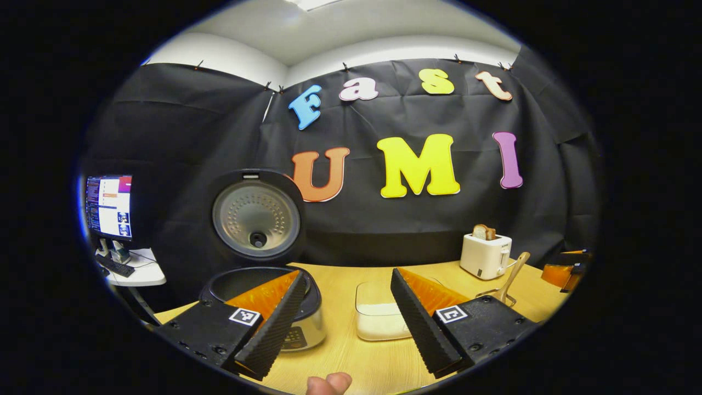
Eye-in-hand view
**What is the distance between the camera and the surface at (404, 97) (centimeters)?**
66.4 cm

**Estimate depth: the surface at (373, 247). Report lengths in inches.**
27.3 in

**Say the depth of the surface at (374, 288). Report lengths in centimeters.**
46.2 cm

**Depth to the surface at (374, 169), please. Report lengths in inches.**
28.2 in

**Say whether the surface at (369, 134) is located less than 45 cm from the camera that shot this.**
nope

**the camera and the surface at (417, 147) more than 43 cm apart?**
yep

